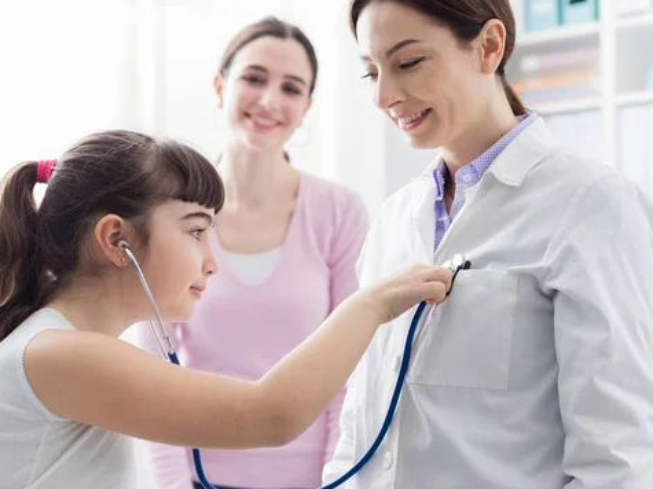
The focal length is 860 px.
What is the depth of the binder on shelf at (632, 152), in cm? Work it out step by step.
Endpoints: (635, 105), (635, 181)
Physical size ~ 23.5 cm
Size in the image = 181 - 105 = 76 px
Depth = focal length * physical size / size in the image = 860 * 23.5 / 76 = 265.9 cm
